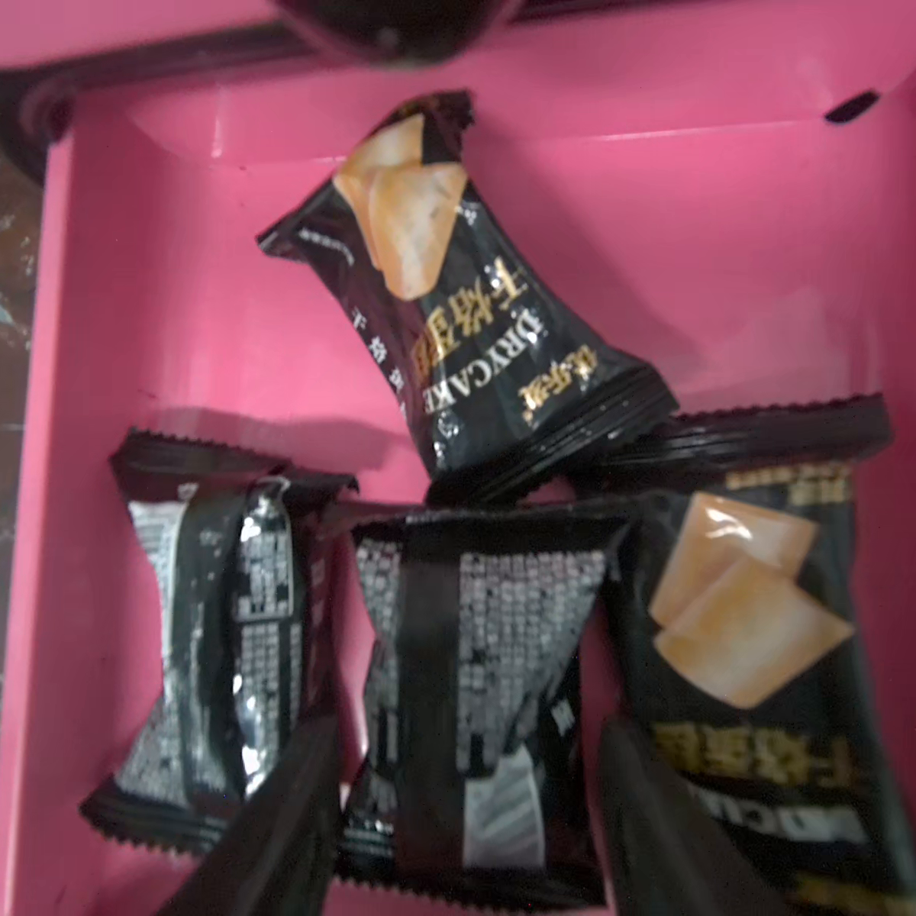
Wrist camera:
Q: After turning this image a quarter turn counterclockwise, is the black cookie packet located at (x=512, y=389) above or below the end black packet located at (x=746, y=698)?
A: below
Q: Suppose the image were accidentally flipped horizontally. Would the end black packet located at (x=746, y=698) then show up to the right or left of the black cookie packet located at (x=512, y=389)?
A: left
